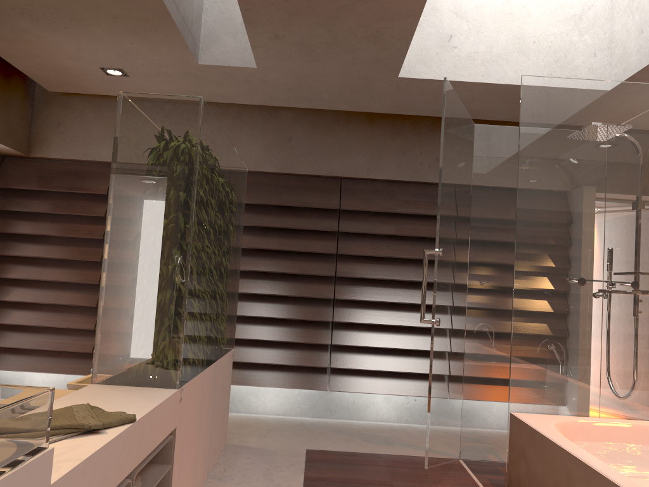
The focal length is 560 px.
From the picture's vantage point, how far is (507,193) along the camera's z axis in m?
3.74

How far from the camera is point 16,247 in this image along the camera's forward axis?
4.73 m

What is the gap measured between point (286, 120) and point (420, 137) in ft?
3.85

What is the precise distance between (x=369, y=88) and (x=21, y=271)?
3.23 meters

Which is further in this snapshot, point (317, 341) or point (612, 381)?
point (317, 341)

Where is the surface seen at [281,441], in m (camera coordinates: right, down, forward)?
(-0.29, 1.33, 3.76)

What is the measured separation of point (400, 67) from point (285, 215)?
167cm

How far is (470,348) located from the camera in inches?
144

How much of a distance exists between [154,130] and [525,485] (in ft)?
7.31

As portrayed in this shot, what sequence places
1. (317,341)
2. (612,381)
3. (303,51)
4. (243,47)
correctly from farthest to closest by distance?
(317,341) > (243,47) > (303,51) > (612,381)

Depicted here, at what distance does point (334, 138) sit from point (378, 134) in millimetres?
386

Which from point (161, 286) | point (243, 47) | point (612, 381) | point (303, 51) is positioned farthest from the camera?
point (243, 47)

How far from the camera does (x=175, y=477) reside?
230 cm

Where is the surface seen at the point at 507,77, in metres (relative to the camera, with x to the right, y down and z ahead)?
(1.25, -1.13, 3.83)

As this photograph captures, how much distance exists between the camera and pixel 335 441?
3.86 metres

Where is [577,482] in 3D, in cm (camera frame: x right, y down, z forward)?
(91, 86, 202)

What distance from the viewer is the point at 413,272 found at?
15.6ft

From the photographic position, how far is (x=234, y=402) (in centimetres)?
479

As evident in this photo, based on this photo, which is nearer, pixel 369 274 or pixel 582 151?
pixel 582 151

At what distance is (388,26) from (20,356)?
3.93 meters

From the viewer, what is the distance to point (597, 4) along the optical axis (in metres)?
3.87

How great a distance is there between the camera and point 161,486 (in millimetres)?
2213
